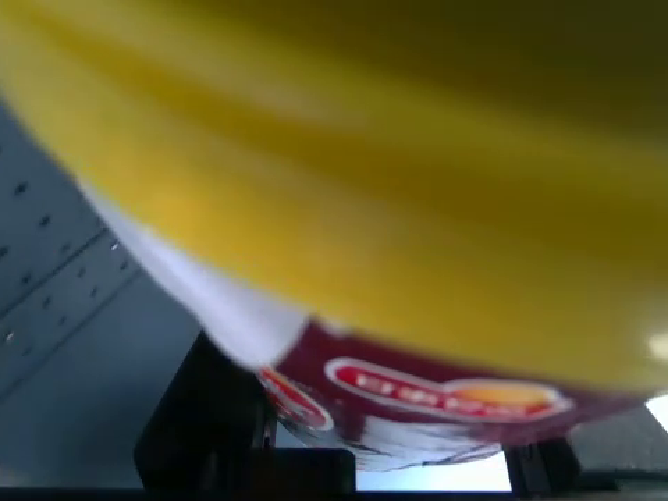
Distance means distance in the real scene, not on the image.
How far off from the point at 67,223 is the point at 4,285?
0.146 ft

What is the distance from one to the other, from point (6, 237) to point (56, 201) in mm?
29

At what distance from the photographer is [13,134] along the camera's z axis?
20.4 cm

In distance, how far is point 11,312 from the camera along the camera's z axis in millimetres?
251

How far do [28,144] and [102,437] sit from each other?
165 mm

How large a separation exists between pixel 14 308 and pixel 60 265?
0.106 feet

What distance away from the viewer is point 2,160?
0.207 metres

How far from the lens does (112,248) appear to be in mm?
297

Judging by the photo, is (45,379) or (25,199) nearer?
(25,199)

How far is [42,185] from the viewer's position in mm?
232

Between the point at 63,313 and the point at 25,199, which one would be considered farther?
the point at 63,313

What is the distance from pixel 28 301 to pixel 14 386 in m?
0.059

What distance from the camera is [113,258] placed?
0.302 meters

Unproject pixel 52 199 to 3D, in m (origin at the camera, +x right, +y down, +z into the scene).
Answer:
(-0.146, -0.026, 0.241)

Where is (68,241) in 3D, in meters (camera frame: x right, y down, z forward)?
(-0.151, -0.005, 0.264)

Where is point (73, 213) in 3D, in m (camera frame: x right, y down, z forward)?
(-0.145, -0.020, 0.257)

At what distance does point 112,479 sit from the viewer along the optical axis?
0.826 ft

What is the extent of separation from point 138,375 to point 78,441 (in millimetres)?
47

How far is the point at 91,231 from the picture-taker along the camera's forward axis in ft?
0.903

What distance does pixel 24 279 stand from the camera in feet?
0.819
